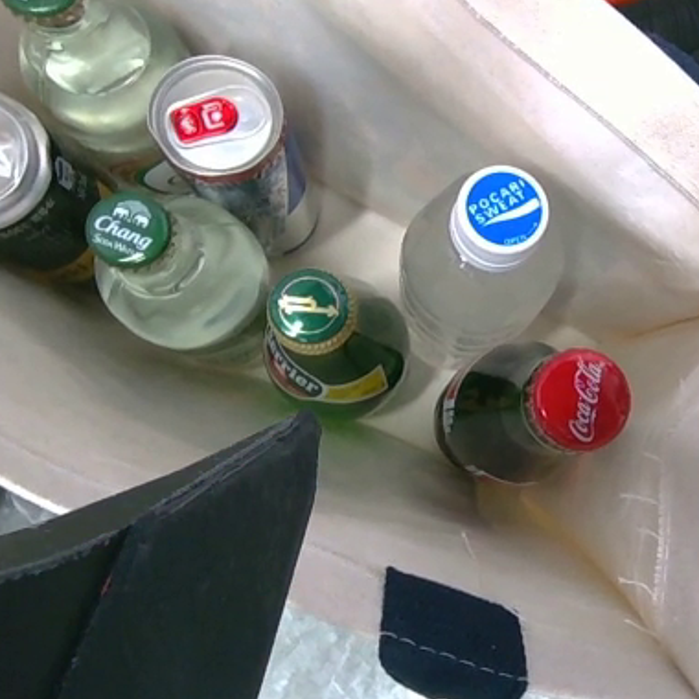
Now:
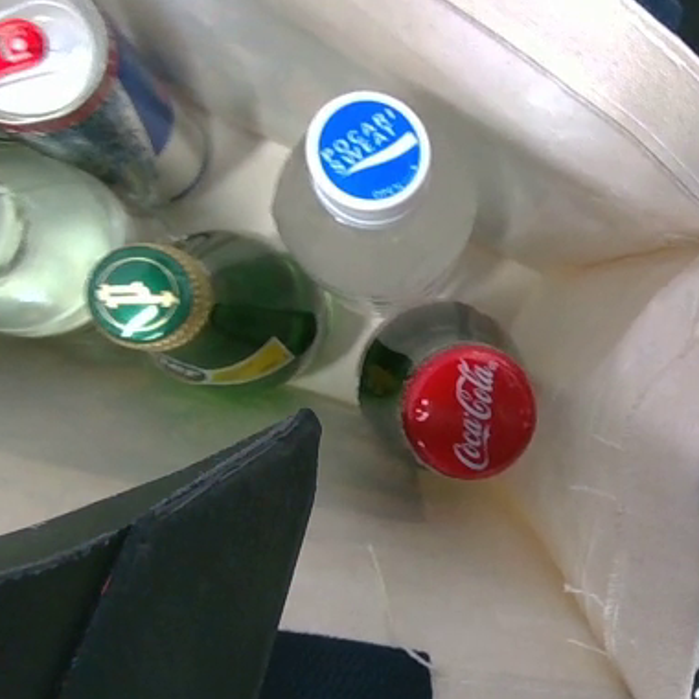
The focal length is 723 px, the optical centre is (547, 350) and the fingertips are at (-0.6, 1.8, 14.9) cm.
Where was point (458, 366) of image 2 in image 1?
[576, 362]
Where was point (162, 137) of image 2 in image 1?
[296, 198]
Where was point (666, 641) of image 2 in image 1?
out of view
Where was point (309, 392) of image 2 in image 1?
[377, 430]
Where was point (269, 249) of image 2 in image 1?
[375, 294]
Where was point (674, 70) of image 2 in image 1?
out of view
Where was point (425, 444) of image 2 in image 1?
[547, 420]
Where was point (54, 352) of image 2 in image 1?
[177, 371]
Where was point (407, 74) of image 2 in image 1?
[522, 151]
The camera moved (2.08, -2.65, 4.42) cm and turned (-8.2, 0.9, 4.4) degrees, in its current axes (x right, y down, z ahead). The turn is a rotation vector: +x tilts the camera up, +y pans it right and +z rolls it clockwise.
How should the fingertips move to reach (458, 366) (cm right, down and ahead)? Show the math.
In image 1: (576, 362)
Lens distortion: small
With the camera's turn undone = (576, 362) rotated by (8.2, -0.9, -4.4) degrees = (562, 256)
Disparity in y = 256 - 366 = -110 px
Pixels from centre = 256 - 350 = -94 px
Depth = (focal length · move down - pixels from centre · move ahead) / disparity = (723 · (-2.65) - (-94) · 4.42) / (-110) = (-1915.95 - (-415.48)) / (-110) = -1500.47 / (-110) = 13.6 cm
Right of the camera = (x - centre x) · depth / focal length = (458 - 547) · 13.6 / 723 = -1.7 cm
Down from the camera = (y - centre y) · depth / focal length = (366 - 350) · 13.6 / 723 = 0.3 cm
Offset = (right, down, depth) - fingertips = (-1.7, 0.3, 13.6) - (-0.6, 1.8, 14.9) = (-1.1, -1.5, -1.3) cm
Would the fingertips close on that exact spot? no
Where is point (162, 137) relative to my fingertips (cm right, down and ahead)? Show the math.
In image 1: (296, 198)
Lens distortion: small
With the camera's turn undone = (296, 198) rotated by (8.2, -0.9, -4.4) degrees = (257, 106)
Disparity in x = 257 - 162 = 95 px
Pixels from centre = 257 - 547 = -290 px
Depth = (focal length · move right - pixels from centre · move ahead) / disparity = (723 · 2.08 - (-290) · 4.42) / 95 = (1503.84 - (-1281.8)) / 95 = 2785.64 / 95 = 29.3 cm
Right of the camera ≈ -15.8 cm
Down from the camera ≈ -8.8 cm
Offset = (right, down, depth) - fingertips = (-15.8, -8.8, 29.3) - (-0.6, 1.8, 14.9) = (-15.2, -10.6, 14.4) cm
Would the fingertips close on that exact spot? no
